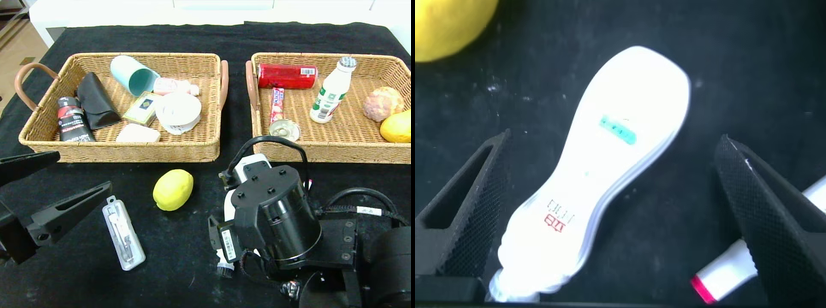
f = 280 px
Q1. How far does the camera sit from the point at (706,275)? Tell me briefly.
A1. 15.1cm.

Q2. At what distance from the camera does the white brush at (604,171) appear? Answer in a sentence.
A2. The camera is 12.6cm from the white brush at (604,171).

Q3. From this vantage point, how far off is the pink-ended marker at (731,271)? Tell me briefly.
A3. Around 14.8cm.

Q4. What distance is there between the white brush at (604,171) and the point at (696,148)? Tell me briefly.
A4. 6.0cm or so.

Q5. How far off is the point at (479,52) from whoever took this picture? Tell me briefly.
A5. Estimated at 15.7cm.

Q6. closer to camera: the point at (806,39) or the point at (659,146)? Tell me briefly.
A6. The point at (659,146), it seems.

